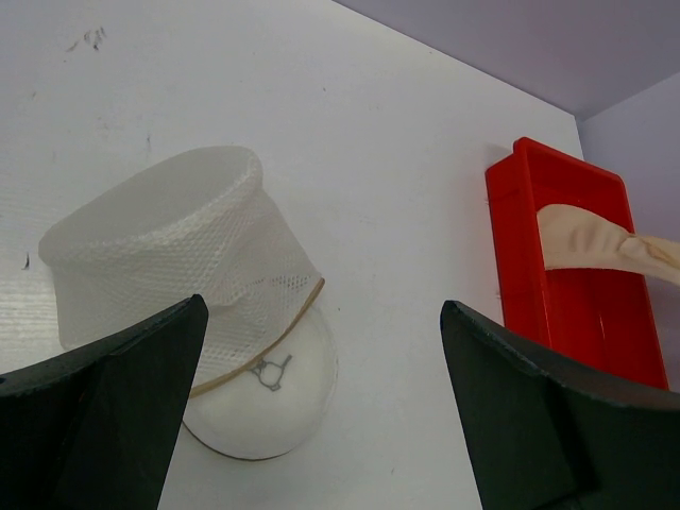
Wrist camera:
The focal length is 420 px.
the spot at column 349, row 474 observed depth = 0.411 metres
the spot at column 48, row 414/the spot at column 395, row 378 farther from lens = The spot at column 395, row 378
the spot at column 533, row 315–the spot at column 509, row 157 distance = 0.227 metres
